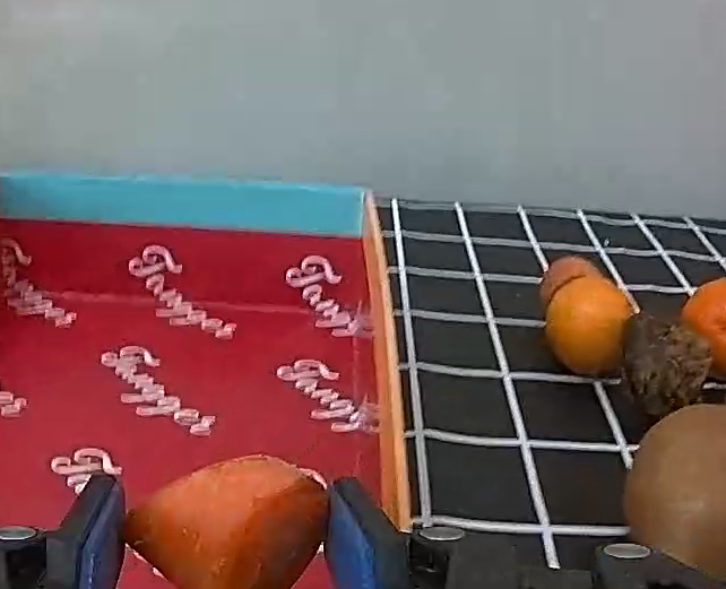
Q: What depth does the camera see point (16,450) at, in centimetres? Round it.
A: about 26 cm
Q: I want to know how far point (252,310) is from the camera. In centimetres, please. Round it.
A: about 37 cm
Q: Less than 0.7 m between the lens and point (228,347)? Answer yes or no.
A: yes
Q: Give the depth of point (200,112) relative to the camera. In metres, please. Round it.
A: about 0.53 m
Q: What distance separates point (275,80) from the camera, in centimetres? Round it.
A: about 52 cm
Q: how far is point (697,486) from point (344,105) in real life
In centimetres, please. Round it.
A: about 37 cm
